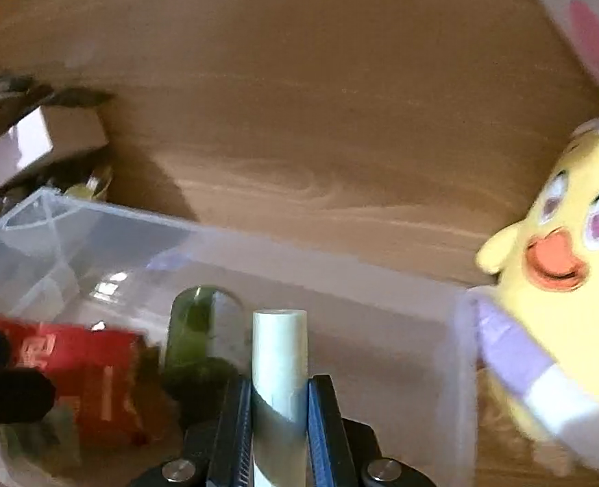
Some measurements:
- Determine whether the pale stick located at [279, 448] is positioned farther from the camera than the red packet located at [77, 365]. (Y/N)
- N
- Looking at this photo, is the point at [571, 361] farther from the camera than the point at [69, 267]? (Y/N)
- N
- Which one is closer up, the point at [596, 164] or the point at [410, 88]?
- Of the two, the point at [596, 164] and the point at [410, 88], the one nearest the camera is the point at [596, 164].
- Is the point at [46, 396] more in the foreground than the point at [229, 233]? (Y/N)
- Y
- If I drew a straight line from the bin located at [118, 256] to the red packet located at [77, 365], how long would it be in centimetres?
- From the bin located at [118, 256] to the red packet located at [77, 365] it is 8.4 centimeters.
